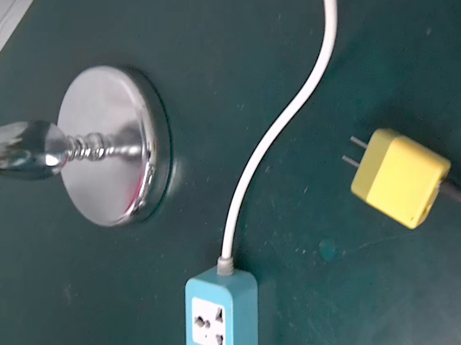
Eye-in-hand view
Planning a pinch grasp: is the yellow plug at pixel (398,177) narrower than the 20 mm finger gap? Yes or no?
No
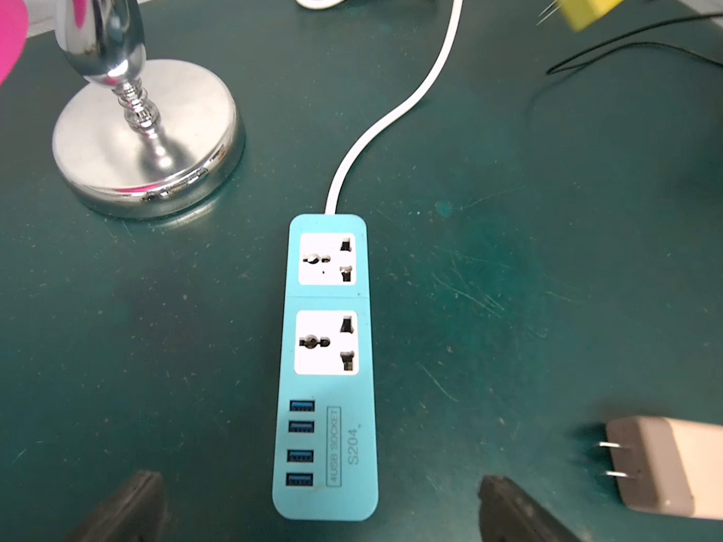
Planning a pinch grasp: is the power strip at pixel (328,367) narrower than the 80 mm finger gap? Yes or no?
Yes
